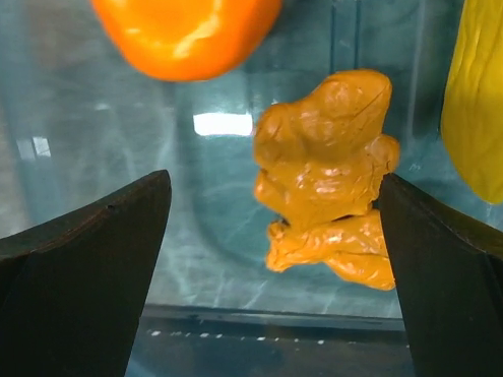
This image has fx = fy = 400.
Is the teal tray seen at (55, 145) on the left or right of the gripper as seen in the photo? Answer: Left.
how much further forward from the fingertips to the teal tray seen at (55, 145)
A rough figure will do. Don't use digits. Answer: Seven centimetres.
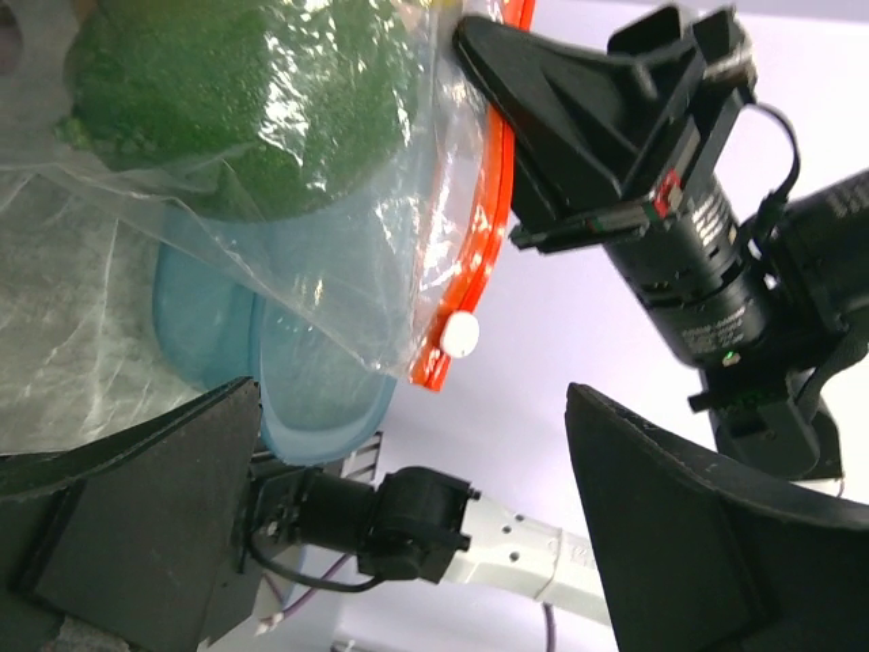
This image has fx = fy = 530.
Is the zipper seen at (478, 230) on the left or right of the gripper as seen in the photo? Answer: Right.
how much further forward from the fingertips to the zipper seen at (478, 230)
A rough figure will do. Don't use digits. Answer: Five centimetres.
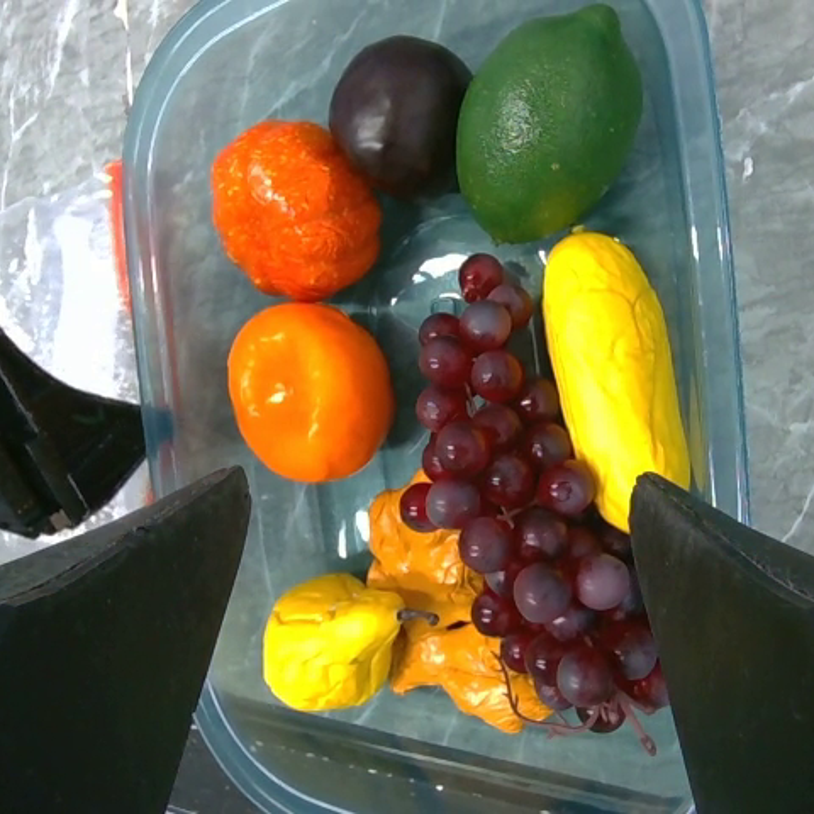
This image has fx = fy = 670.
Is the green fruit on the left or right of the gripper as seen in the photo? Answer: Right.
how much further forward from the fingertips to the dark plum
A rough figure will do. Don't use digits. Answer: Seventeen centimetres.
